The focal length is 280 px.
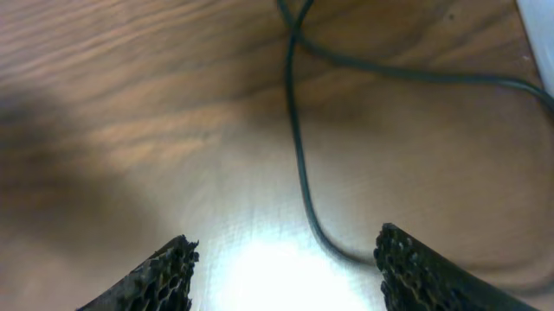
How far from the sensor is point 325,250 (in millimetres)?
179

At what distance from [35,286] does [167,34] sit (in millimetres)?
192

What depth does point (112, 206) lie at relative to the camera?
7.24 inches

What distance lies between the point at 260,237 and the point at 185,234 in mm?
49

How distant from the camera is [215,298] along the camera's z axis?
18.4 cm

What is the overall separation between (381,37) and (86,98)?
0.622 feet

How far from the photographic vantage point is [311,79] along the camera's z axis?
0.173 m

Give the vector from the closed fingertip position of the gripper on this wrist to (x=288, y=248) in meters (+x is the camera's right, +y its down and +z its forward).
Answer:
(0.009, 0.026, 0.085)

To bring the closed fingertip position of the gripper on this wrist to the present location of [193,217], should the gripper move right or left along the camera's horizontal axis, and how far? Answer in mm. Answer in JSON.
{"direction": "left", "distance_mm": 52}

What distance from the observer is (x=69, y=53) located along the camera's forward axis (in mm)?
178

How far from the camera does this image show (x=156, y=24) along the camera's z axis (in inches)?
6.91

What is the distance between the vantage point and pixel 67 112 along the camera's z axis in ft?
0.593

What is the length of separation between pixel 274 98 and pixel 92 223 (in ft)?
0.479

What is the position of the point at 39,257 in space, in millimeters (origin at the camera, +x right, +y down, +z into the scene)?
(-159, 70, 188)

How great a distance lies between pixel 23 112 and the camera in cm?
18.2

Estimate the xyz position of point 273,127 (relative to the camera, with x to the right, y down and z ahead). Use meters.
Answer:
(0.000, -0.017, 0.176)

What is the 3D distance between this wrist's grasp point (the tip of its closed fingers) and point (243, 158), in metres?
0.092

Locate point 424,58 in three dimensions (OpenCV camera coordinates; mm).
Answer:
(91, -58, 169)

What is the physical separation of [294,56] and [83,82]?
0.447 feet

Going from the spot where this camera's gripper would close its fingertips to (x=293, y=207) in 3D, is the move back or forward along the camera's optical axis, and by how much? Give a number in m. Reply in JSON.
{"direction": "forward", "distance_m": 0.084}

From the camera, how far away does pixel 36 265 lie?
189 millimetres

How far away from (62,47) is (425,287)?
0.228 m
